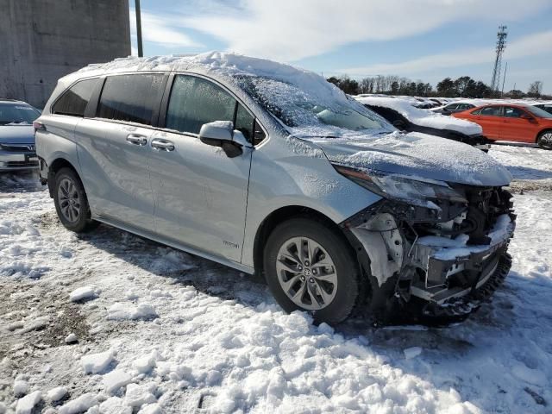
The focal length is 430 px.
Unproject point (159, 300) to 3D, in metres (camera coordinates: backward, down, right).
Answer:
(-3.43, 0.75, -0.94)

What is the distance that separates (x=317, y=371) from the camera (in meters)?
2.59

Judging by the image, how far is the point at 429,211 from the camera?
2623mm

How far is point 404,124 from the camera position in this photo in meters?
9.51

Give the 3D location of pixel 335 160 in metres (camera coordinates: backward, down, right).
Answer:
(-2.83, -0.31, 0.39)

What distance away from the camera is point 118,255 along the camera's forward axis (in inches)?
173

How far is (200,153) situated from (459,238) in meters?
2.01

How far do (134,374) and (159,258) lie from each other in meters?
1.87

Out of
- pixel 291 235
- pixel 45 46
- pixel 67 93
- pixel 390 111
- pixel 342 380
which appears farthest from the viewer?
pixel 45 46

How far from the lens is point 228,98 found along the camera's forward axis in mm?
3385

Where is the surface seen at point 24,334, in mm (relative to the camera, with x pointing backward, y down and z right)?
(-2967, 886, -1752)

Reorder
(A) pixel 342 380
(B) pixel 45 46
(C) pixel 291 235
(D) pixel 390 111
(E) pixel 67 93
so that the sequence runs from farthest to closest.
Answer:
(B) pixel 45 46
(D) pixel 390 111
(E) pixel 67 93
(C) pixel 291 235
(A) pixel 342 380

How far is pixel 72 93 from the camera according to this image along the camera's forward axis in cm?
484

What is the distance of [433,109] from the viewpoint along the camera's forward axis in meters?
21.0

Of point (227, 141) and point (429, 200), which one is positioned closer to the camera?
point (429, 200)

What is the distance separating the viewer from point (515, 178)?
903 centimetres

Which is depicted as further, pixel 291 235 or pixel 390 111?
pixel 390 111

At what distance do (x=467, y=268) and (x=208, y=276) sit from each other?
2220 millimetres

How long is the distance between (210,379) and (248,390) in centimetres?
25

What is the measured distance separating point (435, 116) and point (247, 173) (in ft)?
25.8

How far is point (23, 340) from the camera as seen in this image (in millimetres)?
2895

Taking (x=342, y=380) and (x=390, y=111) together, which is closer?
(x=342, y=380)

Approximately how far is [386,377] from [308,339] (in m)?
0.56
